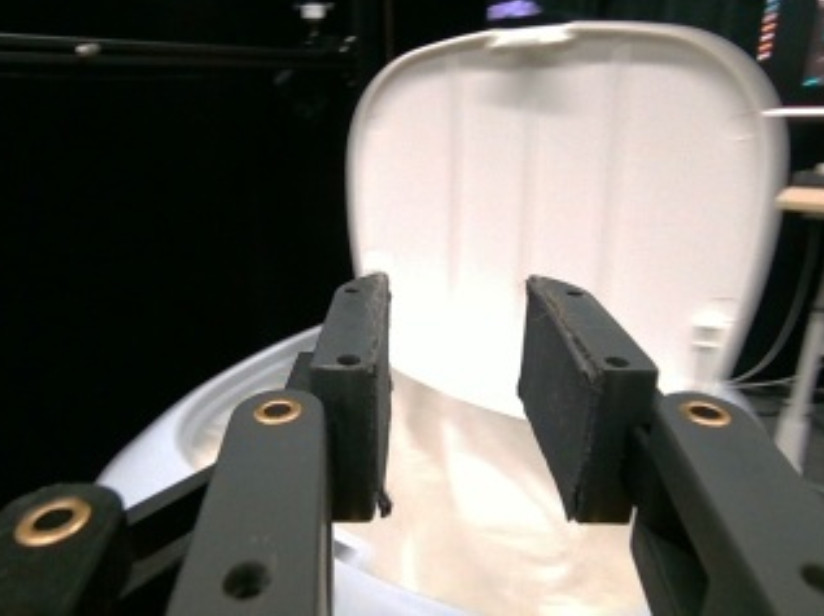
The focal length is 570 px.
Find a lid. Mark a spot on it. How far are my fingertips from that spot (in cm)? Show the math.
Where the fingertips would meet: at (455, 338), depth ≈ 11.2 cm
Lid: at (566, 151), depth ≈ 20.9 cm
Ahead = object depth - fingertip depth = 20.9 - 11.2 = 9.7 cm
Right of the fingertips ≈ 4.9 cm
Down from the fingertips ≈ -6.4 cm
Distance = sqrt(ahead^2 + right^2 + down^2) = sqrt(9.7^2 + 4.9^2 + (-6.4)^2) = 12.6 cm
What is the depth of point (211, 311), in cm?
125.1
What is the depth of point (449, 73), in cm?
22.6
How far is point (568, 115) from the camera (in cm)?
20.5
